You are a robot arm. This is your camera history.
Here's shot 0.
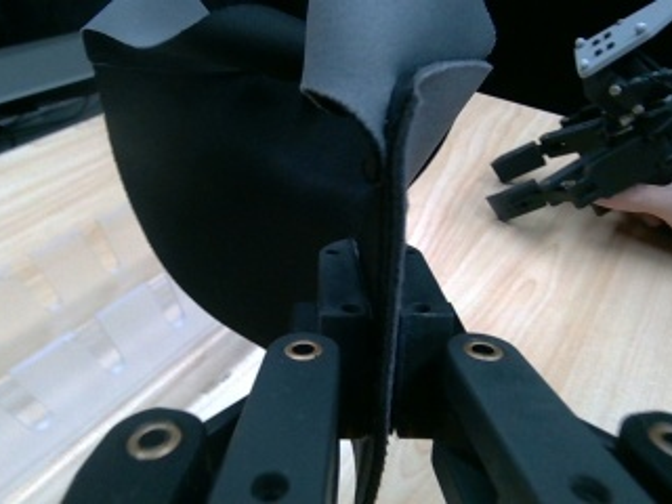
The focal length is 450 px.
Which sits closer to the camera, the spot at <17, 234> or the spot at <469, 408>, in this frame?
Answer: The spot at <469, 408>
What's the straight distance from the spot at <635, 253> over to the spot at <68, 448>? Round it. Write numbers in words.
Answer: Forty centimetres
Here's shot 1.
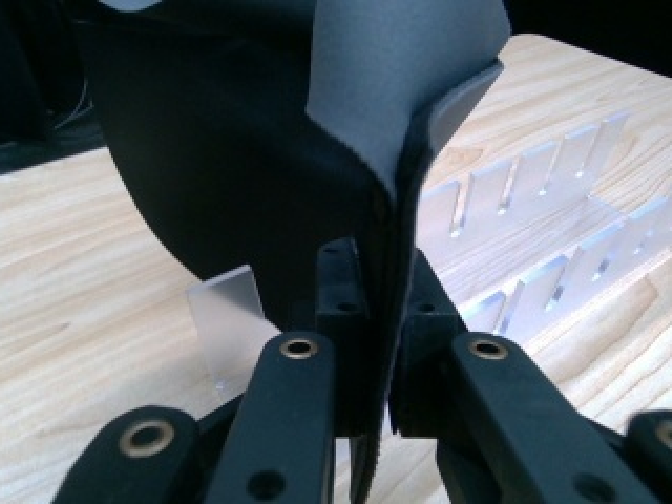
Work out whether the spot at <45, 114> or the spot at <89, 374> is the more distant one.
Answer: The spot at <45, 114>
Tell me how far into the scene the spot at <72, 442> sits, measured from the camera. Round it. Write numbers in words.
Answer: Nineteen centimetres
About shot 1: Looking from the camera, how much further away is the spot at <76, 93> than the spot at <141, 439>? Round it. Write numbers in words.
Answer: One hundred forty-nine centimetres
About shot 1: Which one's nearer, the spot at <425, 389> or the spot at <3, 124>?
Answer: The spot at <425, 389>
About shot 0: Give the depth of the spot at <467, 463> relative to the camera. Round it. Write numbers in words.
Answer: Seven centimetres
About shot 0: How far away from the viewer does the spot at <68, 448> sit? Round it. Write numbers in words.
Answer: Twenty-two centimetres
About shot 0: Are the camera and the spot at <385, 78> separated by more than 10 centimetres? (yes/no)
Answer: No
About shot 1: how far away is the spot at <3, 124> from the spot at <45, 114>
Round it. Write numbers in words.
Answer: Fourteen centimetres
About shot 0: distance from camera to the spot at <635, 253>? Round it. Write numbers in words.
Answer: Thirty-five centimetres
